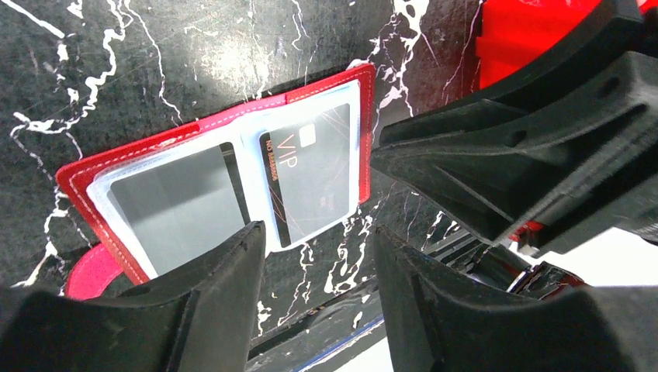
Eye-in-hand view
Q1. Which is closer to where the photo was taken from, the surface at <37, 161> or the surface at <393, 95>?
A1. The surface at <37, 161>.

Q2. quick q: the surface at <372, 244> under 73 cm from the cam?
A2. Yes.

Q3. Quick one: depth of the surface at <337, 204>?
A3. 22.3 cm.

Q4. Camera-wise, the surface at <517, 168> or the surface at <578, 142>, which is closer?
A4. The surface at <578, 142>.

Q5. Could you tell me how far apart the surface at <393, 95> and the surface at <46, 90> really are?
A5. 17.5 cm.

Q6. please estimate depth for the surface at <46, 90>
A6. 11.5 cm.

